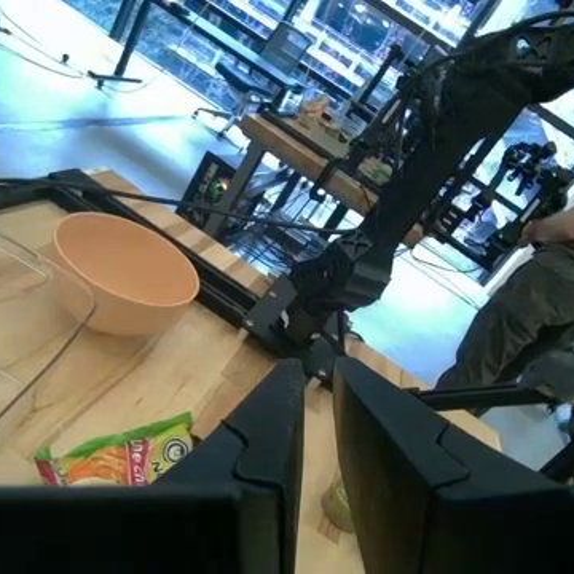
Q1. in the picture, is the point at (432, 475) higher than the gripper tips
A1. No.

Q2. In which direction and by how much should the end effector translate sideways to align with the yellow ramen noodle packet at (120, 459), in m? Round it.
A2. Best guess: 0.12 meters to the left.

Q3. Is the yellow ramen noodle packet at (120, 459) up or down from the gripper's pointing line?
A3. Move down.

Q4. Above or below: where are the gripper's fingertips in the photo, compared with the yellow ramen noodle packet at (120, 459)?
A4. In the photo, the gripper's fingertips are above the yellow ramen noodle packet at (120, 459).

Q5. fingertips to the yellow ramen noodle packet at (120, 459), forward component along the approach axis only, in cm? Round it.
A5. Estimated 20 centimeters.

